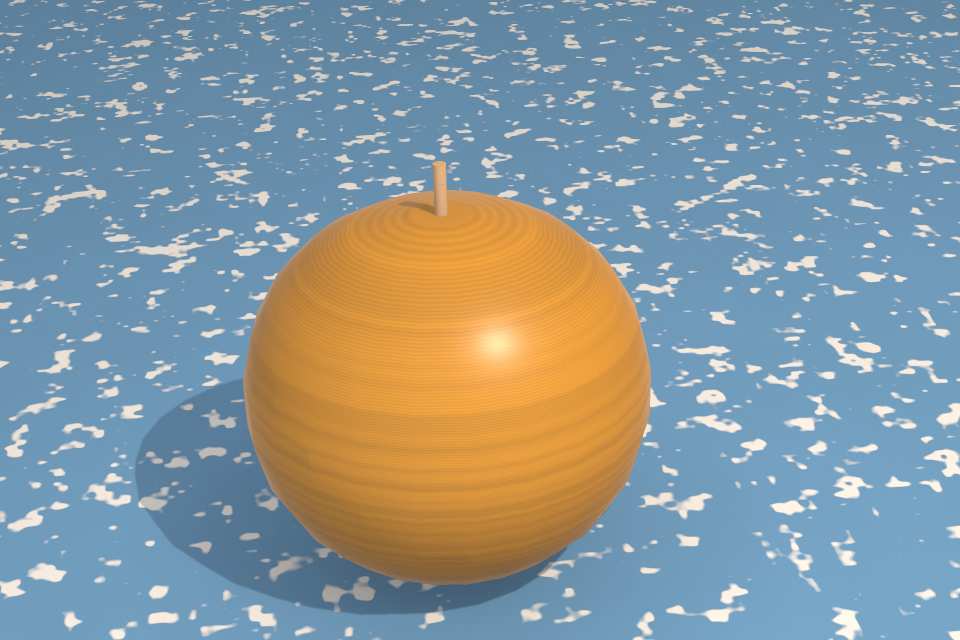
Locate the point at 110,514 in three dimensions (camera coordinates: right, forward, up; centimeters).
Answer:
(-8.0, 36.6, -4.2)

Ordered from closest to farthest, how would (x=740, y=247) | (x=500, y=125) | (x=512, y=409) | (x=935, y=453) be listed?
(x=512, y=409) < (x=935, y=453) < (x=740, y=247) < (x=500, y=125)

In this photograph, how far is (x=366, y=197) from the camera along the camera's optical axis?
1.699 ft

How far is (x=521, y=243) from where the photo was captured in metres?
0.314

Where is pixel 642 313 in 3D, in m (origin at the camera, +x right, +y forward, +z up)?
(0.043, 0.444, 0.002)

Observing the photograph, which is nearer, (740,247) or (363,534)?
(363,534)

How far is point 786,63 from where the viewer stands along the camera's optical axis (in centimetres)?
61.9

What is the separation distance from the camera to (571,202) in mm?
510

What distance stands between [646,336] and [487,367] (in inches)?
5.52

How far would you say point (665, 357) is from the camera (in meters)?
0.422

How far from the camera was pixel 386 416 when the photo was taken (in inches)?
11.77

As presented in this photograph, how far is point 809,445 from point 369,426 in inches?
4.97

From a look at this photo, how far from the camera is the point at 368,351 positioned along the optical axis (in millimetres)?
301

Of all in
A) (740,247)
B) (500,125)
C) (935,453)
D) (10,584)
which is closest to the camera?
(10,584)

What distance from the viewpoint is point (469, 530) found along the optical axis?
30.7 centimetres

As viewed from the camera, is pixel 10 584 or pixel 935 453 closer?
pixel 10 584

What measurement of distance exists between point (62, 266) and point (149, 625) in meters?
0.174

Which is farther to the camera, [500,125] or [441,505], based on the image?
[500,125]

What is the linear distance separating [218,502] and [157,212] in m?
0.165

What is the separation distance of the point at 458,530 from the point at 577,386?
0.034m

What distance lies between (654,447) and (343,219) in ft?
0.321

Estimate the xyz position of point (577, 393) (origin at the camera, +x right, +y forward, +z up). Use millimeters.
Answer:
(18, 305, -13)

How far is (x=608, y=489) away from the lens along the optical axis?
320mm
